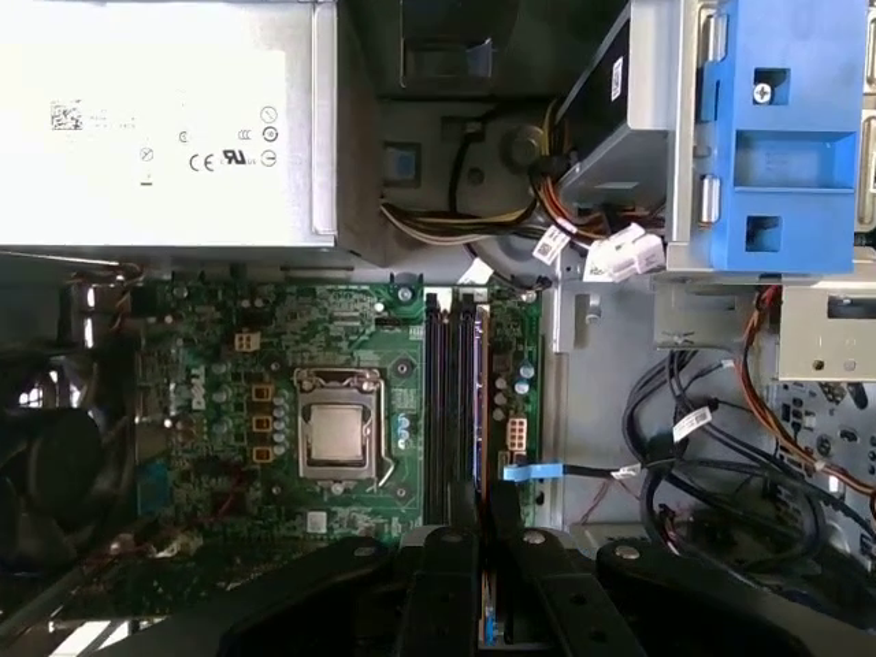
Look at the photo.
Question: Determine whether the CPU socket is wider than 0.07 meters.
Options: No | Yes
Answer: No

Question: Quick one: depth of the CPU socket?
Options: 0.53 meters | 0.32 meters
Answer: 0.32 meters

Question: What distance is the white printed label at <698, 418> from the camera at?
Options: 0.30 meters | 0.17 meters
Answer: 0.30 meters

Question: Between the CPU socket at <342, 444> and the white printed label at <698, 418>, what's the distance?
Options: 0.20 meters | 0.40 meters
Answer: 0.20 meters

